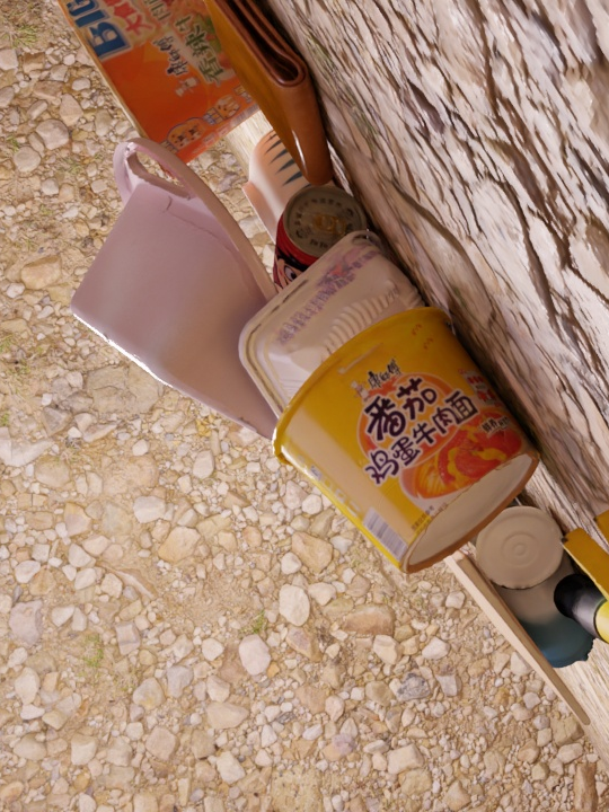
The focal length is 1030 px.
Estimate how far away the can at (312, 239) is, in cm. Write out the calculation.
Edges: (272, 274), (364, 210)
Real span across the line of sight ~ 8.4 cm
Span in pixels = sqrt((364 - 272)**2 + (274 - 210)**2) = 112 px
Distance = focal length * real span / span in pixels = 1030 * 8.4 / 112 = 77.2 cm
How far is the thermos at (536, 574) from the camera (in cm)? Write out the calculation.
Edges: (490, 523), (588, 658)
Real span across the line of sight ~ 13.1 cm
Span in pixels = sqrt((588 - 490)**2 + (658 - 523)**2) = 167 px
Distance = focal length * real span / span in pixels = 1030 * 13.1 / 167 = 80.8 cm
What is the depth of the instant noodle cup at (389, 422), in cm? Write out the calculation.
Edges: (328, 356), (483, 528)
Real span across the line of sight ~ 14.0 cm
Span in pixels = sqrt((483 - 328)**2 + (528 - 356)**2) = 232 px
Distance = focal length * real span / span in pixels = 1030 * 14.0 / 232 = 62.2 cm
